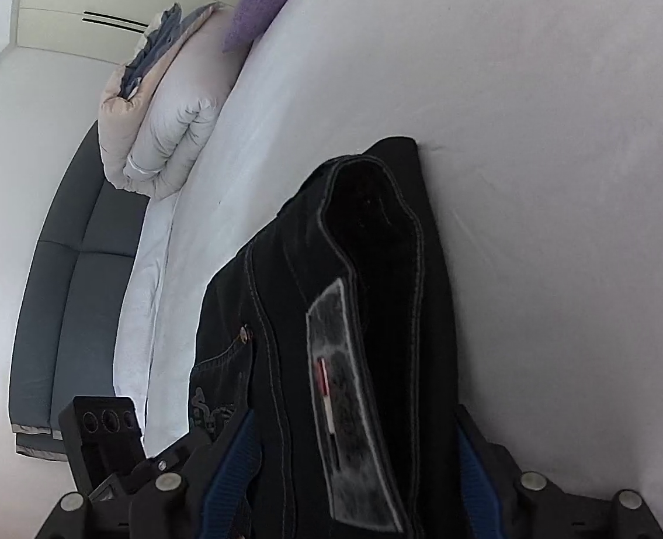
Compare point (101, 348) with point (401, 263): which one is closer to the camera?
Point (401, 263).
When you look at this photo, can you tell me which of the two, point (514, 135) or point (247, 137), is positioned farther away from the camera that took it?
Point (247, 137).
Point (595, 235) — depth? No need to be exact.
85mm.
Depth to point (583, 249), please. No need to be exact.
88mm.
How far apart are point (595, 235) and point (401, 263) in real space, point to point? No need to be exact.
68mm.
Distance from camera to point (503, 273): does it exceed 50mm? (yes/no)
Yes.
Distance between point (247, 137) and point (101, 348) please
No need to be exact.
1422mm.
